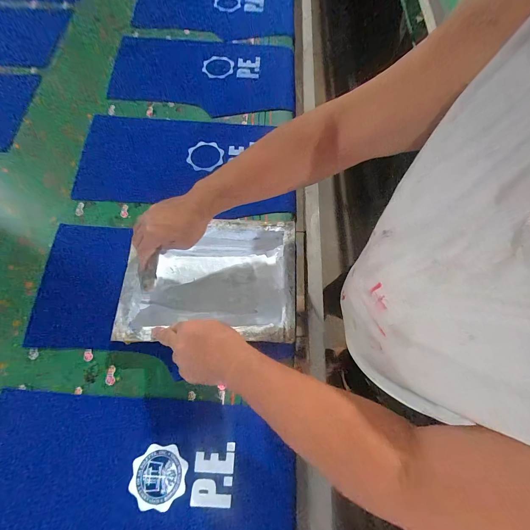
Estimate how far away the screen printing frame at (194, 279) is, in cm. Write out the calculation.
Edge pixels: (123, 281), (295, 280)
Real size ≈ 34.6 cm
Size in the image = √((295 - 123)² + (281 - 280)²) = 172 px
Focal length ≈ 260 px
Distance from the camera = focal length · real size / size in the image = 260 · 34.6 / 172 = 52.3 cm
